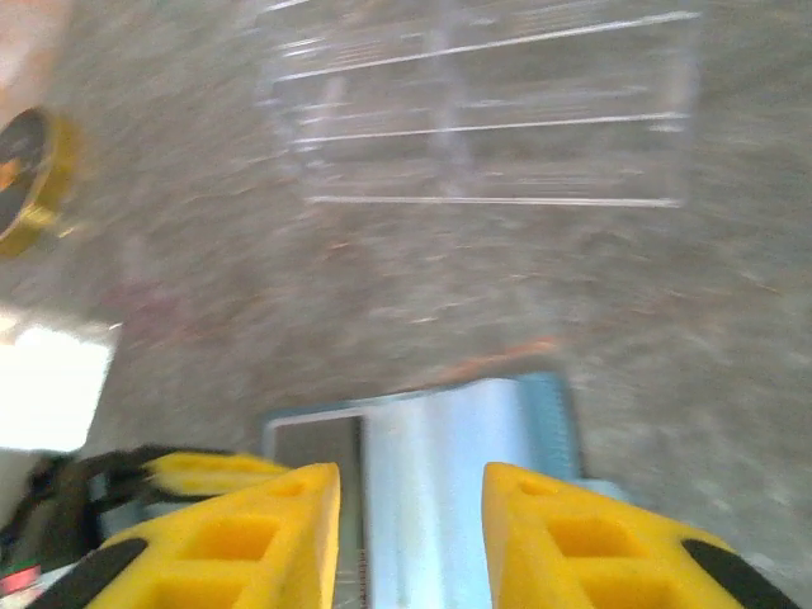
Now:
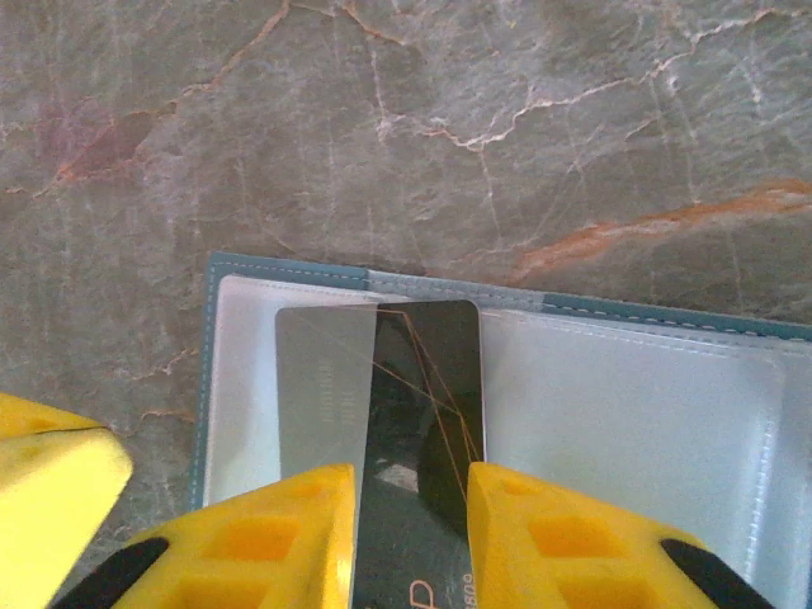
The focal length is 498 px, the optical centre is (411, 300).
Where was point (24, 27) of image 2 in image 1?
[162, 249]
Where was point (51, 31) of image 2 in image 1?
[180, 252]
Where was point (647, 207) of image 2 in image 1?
[490, 352]
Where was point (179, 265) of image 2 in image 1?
[254, 388]
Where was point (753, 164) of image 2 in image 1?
[526, 334]
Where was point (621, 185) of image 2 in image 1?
[479, 343]
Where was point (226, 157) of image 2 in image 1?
[288, 327]
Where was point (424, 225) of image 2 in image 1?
[394, 362]
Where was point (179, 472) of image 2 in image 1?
hidden
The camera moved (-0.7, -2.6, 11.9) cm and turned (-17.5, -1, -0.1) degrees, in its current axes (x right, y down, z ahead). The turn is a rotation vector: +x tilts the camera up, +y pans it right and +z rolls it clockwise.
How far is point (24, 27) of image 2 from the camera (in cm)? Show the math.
Match in image 1: (162, 249)
Lens distortion: small
With the camera's turn undone = (162, 249) rotated by (17.5, 1, 0.1) degrees = (153, 86)
Shift in x = 153 − 24 = 129 px
Pixels from centre = 153 − 411 = -258 px
Depth = (focal length × move right − pixels from centre × move ahead) ÷ shift = (498 × (-0.7) − (-258) × 11.9) ÷ 129 = (-348.6 − (-3070.2)) ÷ 129 = 2721.6 ÷ 129 = 21.1 cm
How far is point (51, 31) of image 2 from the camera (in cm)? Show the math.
Match in image 1: (180, 252)
Lens distortion: small
With the camera's turn undone = (180, 252) rotated by (17.5, 1, 0.1) degrees = (173, 89)
Shift in x = 173 − 51 = 122 px
Pixels from centre = 173 − 411 = -238 px
Depth = (focal length × move right − pixels from centre × move ahead) ÷ shift = (498 × (-0.7) − (-238) × 11.9) ÷ 122 = (-348.6 − (-2832.2)) ÷ 122 = 2483.6 ÷ 122 = 20.4 cm
